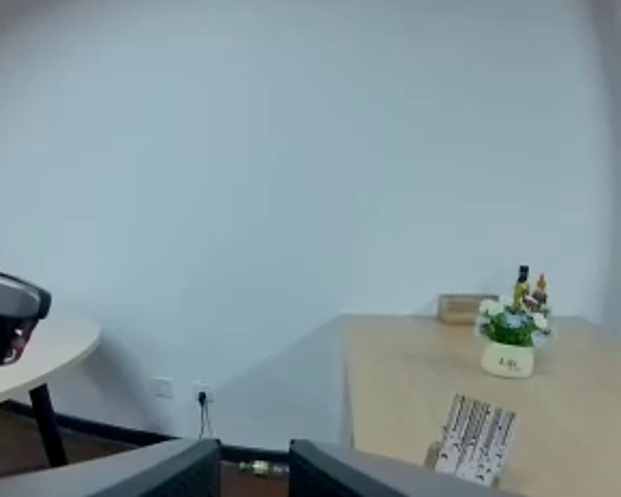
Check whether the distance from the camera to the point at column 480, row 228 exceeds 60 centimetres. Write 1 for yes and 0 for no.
1
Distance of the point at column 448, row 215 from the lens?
I'd say 117.5 centimetres.
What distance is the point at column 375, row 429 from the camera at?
49.8 centimetres or so.
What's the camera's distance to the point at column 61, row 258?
Approximately 123.5 centimetres.
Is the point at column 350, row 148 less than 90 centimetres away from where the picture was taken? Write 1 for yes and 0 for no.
0
